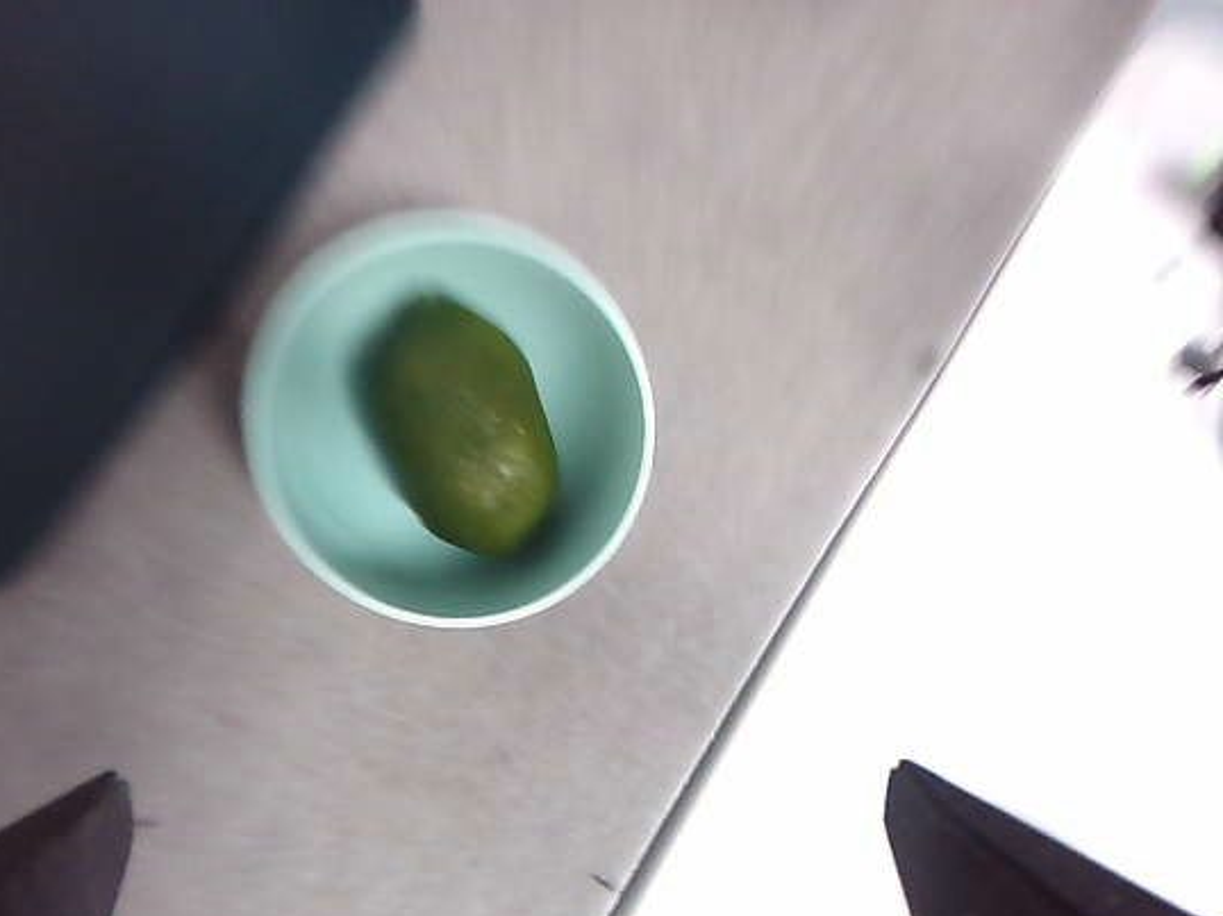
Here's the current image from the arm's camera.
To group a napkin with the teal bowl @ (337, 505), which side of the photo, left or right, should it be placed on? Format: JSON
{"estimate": "left"}
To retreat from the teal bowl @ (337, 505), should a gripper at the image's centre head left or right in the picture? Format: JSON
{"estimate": "right"}
